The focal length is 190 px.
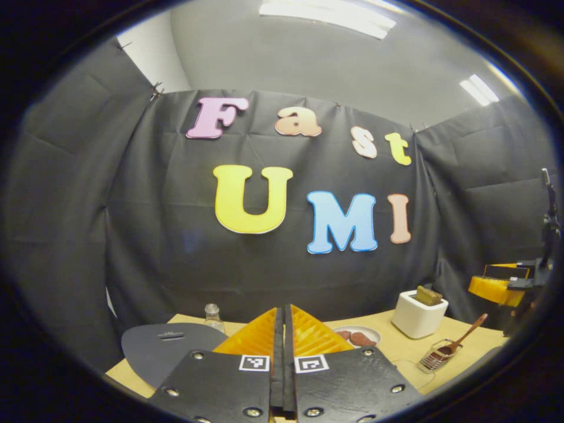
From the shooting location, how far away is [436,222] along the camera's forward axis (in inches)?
38.85

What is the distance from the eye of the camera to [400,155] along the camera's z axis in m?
0.99

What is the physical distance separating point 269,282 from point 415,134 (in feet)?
5.08

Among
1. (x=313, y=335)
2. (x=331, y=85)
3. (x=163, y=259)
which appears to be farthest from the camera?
(x=331, y=85)

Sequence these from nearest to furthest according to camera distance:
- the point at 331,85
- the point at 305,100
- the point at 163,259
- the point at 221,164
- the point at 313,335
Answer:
the point at 313,335 < the point at 163,259 < the point at 221,164 < the point at 305,100 < the point at 331,85

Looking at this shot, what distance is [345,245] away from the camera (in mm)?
880

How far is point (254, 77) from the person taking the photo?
6.007ft

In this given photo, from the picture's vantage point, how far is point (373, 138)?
1.00 meters

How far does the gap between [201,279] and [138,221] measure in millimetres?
422

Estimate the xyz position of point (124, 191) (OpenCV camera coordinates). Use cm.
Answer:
(-77.1, -11.9, 67.2)

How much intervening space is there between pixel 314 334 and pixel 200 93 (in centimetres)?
137.3

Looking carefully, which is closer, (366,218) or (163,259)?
(163,259)

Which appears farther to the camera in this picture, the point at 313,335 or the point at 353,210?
the point at 353,210

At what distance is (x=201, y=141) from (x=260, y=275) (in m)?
0.80

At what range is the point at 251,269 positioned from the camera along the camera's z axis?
77.4 cm

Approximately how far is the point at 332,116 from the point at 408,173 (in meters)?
0.64

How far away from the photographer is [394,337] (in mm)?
483

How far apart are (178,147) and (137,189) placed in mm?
316

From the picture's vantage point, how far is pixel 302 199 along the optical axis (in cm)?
87.7

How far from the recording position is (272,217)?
83.2 centimetres

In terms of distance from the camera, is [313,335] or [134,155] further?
[134,155]

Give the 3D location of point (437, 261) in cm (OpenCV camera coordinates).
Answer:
(114.5, 40.3, 97.3)

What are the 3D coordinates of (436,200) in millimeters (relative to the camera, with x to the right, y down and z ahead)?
(1094, -102, 992)
